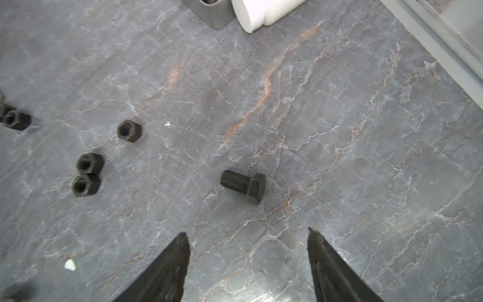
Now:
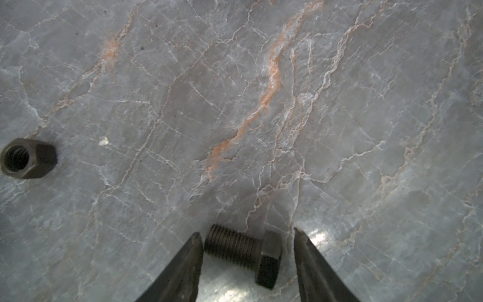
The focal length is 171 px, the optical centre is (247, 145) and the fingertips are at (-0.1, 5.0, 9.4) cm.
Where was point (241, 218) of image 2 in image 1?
[243, 170]
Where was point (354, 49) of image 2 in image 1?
[319, 70]
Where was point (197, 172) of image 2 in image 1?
[218, 142]
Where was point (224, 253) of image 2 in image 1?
[231, 183]
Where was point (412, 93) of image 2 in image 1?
[357, 96]
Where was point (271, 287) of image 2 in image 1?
[257, 203]
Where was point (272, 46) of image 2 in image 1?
[267, 70]
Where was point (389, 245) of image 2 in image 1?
[340, 192]
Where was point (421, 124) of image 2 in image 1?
[363, 115]
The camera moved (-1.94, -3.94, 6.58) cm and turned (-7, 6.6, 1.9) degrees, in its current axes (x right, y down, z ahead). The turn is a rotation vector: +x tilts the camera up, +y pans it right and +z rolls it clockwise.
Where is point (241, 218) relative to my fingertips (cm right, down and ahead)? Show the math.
In image 1: (243, 170)
Lens distortion: small
Corrected for the turn = (243, 170) rotated by (7, -6.6, -1.9) degrees = (224, 149)
Shift in y = 149 - 218 = -69 px
Pixels from centre = 149 - 145 = 4 px
Depth = (focal length * move down - pixels from centre * move ahead) / shift = (171 * (-3.94) - 4 * 6.58) / (-69) = (-673.74 - 26.32) / (-69) = -700.06 / (-69) = 10.1 cm
Right of the camera ~ -0.4 cm
Down from the camera ~ 4.1 cm
From the fingertips = (right, down, depth) - fingertips = (-0.4, 4.1, 10.1) - (-0.1, 5.0, 9.4) = (-0.3, -0.9, 0.7) cm
Between the fingers? maybe
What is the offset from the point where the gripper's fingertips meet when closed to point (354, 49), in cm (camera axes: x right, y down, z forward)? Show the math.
In image 1: (319, 70)
Lens distortion: small
Corrected for the turn = (319, 70) rotated by (7, -6.6, -1.9) degrees = (298, 45)
Shift in x = 298 - 354 = -56 px
Pixels from centre = 298 - 247 = 51 px
Depth = (focal length * move right - pixels from centre * move ahead) / shift = (171 * (-1.94) - 51 * 6.58) / (-56) = (-331.74 - 335.58) / (-56) = -667.32 / (-56) = 11.9 cm
Right of the camera ~ 7.4 cm
Down from the camera ~ -6.2 cm
From the fingertips = (right, down, depth) - fingertips = (7.4, -6.2, 11.9) - (-0.1, 5.0, 9.4) = (7.5, -11.2, 2.5) cm
Between the fingers? no
